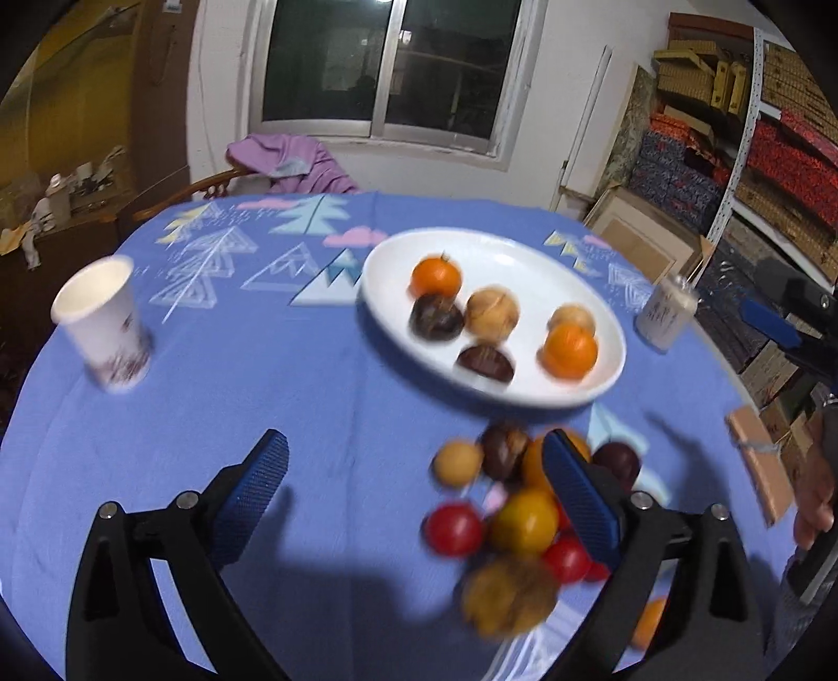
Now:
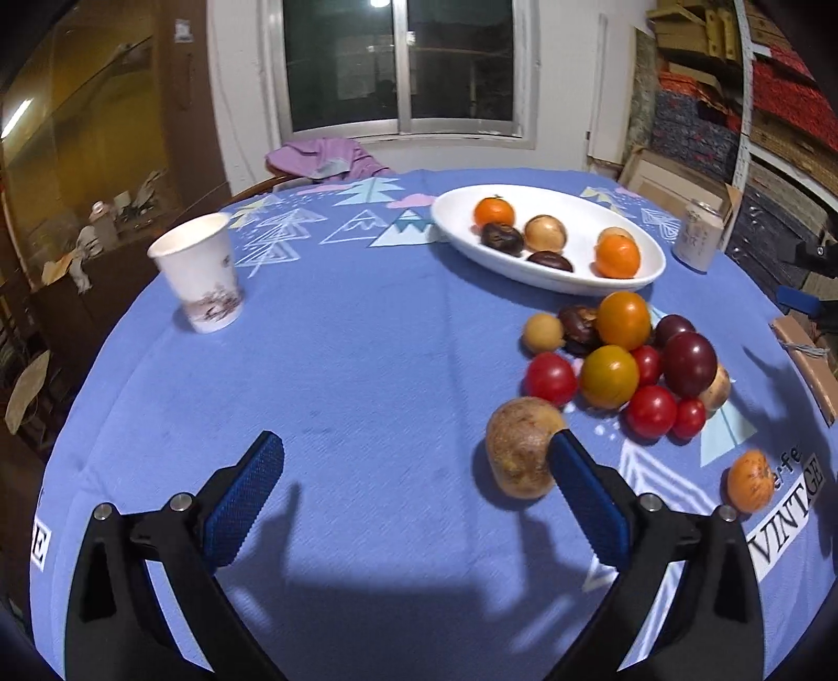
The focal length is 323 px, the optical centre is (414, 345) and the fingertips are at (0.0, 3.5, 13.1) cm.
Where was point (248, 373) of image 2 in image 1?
[147, 458]
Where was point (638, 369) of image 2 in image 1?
[558, 517]
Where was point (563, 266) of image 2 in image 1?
[500, 373]
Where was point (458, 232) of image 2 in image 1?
[388, 304]
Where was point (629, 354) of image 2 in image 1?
[550, 503]
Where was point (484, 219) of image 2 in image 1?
[422, 286]
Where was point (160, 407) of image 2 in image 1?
[74, 479]
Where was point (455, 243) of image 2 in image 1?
[381, 324]
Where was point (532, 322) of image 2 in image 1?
[448, 451]
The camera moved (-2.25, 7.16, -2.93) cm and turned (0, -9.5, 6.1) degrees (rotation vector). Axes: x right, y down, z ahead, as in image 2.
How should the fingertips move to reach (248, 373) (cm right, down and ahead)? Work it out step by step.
In image 1: (147, 458)
Lens distortion: too large to triangulate
Depth by eye ≈ 19.9 cm
Right of the camera ≈ -11.3 cm
Down from the camera ≈ 1.9 cm
From the fingertips = (right, down, depth) - fingertips = (-11.3, 1.9, 19.9) - (0.0, 3.5, 13.1) = (-11.3, -1.6, 6.8) cm
If I closed now, would that point be between the fingertips? no
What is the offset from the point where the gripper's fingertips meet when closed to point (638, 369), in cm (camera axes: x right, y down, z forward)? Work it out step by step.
In image 1: (558, 517)
Lens distortion: too large to triangulate
Depth by eye ≈ 16.3 cm
Right of the camera ≈ 13.8 cm
Down from the camera ≈ 1.4 cm
From the fingertips = (right, down, depth) - fingertips = (13.8, 1.4, 16.3) - (0.0, 3.5, 13.1) = (13.8, -2.1, 3.2) cm
If I closed now, would that point be between the fingertips? no
